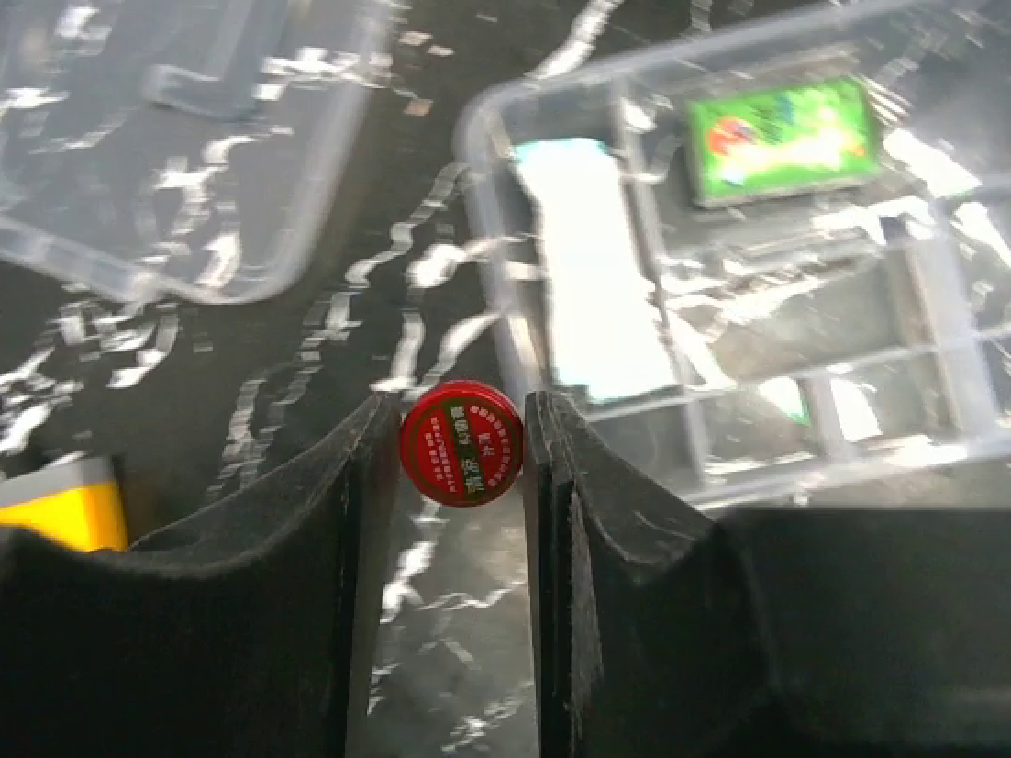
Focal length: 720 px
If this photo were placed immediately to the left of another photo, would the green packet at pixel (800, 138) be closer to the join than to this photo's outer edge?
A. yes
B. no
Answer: A
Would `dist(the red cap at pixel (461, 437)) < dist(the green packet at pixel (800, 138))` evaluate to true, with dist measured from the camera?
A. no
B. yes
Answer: B
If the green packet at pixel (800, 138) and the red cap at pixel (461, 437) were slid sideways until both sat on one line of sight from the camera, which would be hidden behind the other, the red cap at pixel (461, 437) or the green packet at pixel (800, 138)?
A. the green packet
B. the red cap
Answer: A
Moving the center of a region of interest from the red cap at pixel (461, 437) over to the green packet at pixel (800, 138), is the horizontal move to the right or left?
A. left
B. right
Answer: B
